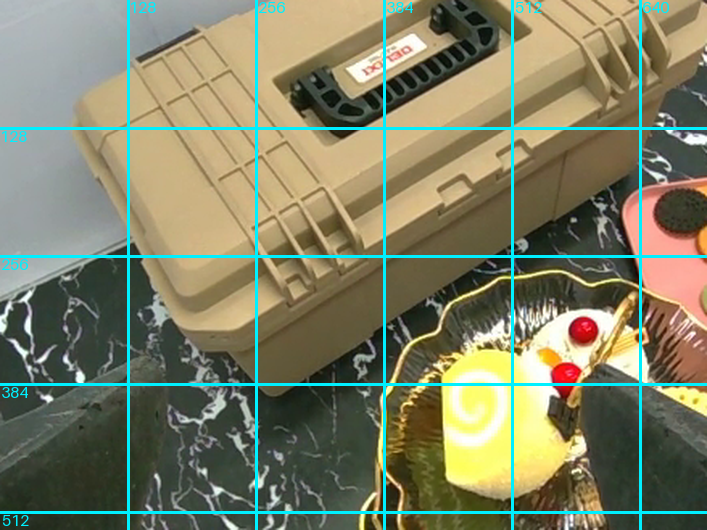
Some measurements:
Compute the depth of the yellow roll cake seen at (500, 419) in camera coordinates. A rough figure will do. 28 centimetres.
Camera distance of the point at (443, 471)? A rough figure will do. 30 centimetres.
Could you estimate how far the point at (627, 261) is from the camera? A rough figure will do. 62 centimetres.
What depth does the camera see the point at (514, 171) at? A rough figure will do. 48 centimetres.
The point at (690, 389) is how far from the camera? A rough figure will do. 31 centimetres.
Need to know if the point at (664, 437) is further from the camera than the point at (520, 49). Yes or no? No.
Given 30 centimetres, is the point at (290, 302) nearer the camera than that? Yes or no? No.
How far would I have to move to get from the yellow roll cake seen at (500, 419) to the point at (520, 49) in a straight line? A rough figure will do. 29 centimetres.
